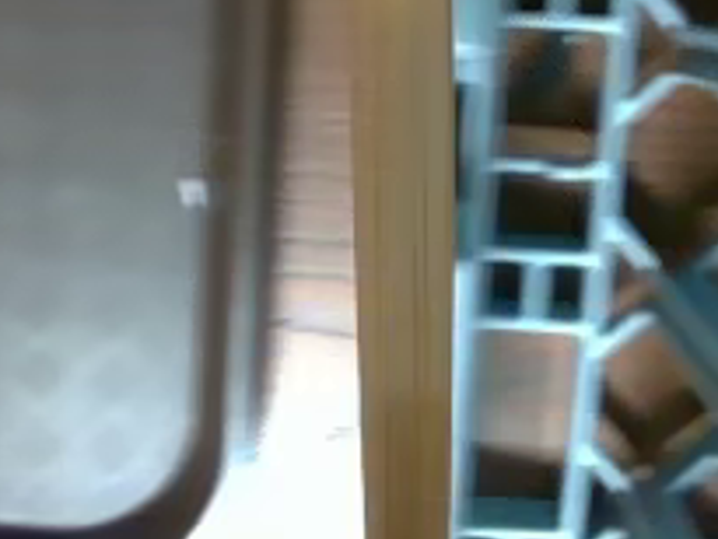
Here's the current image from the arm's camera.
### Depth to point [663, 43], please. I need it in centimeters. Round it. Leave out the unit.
24

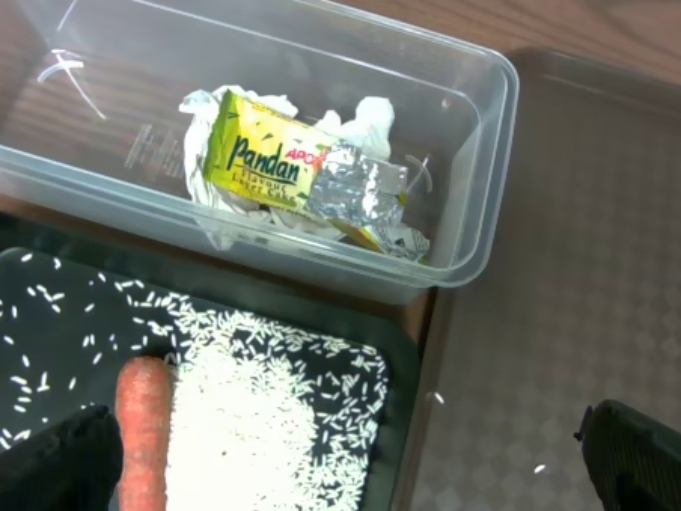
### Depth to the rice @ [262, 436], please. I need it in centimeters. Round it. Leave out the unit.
27

